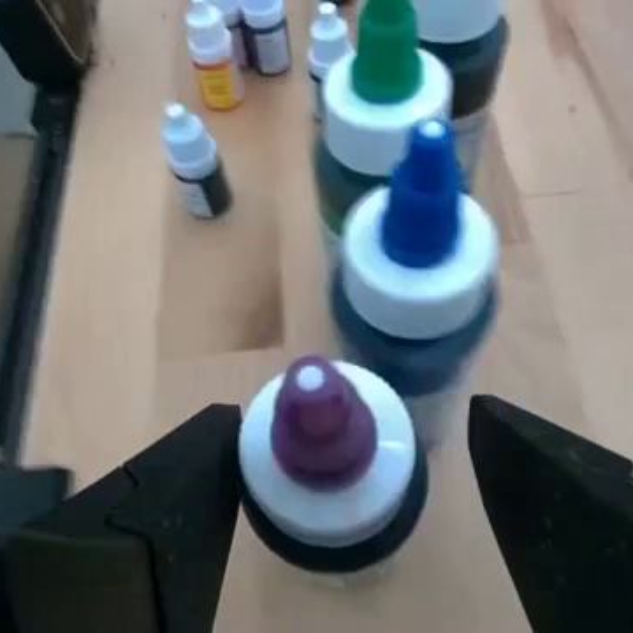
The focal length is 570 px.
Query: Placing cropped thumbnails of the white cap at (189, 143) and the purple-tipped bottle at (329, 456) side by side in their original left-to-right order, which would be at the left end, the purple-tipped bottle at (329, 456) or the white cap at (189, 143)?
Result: the white cap
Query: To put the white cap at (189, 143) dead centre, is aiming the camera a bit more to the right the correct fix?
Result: no
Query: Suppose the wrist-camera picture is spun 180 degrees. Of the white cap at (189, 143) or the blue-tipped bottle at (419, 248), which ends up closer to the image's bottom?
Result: the white cap
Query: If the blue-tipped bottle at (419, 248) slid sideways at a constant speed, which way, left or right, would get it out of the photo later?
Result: left
